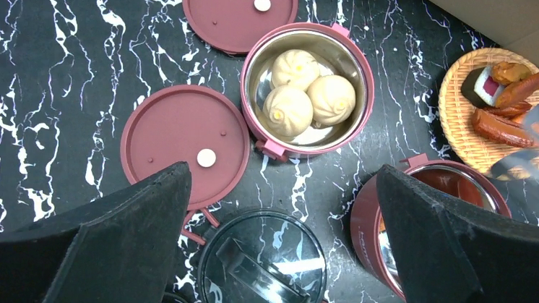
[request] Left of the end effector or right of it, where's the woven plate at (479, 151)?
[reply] right
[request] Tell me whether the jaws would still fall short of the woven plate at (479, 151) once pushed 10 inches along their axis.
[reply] no
